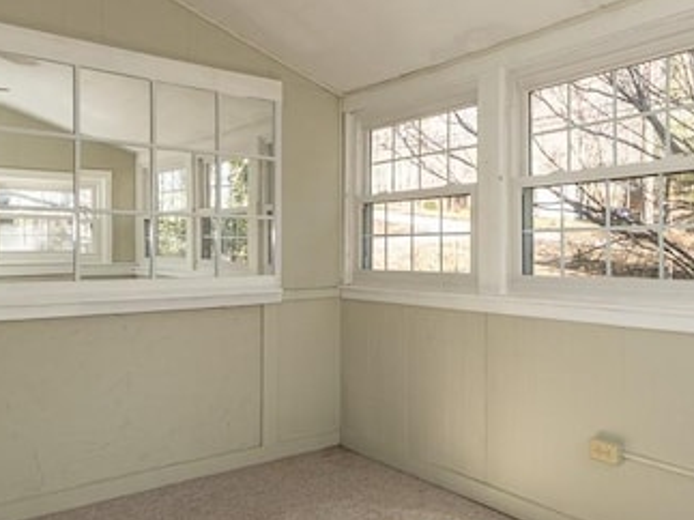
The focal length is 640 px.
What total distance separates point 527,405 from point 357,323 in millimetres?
1321

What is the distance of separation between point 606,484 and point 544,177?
1296 mm

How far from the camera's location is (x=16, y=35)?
302cm

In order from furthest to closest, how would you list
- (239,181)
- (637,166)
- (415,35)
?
1. (239,181)
2. (415,35)
3. (637,166)

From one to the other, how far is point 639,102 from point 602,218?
495 mm

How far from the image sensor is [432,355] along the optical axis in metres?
3.36

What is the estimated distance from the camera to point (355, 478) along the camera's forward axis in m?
3.49

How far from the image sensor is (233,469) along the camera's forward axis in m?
3.67

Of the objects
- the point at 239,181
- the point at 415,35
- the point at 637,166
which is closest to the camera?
the point at 637,166

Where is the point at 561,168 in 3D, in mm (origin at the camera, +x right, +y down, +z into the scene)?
(964, -410, 2766)

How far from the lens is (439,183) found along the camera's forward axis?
3.41 meters

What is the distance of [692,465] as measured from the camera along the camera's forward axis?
2218mm

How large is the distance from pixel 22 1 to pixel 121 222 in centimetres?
110

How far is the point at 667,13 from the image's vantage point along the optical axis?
2228 mm

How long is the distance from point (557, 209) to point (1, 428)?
2.64m

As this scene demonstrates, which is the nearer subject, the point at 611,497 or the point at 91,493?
the point at 611,497

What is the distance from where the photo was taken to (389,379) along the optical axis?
3.66m

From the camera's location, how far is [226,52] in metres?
3.61

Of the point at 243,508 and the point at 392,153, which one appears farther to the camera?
the point at 392,153

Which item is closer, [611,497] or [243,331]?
[611,497]

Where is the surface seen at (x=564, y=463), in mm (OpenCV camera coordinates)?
(915, 843, 2675)

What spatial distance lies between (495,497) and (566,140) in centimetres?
166

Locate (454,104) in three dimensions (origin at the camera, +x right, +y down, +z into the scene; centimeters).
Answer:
(57, -82, 329)
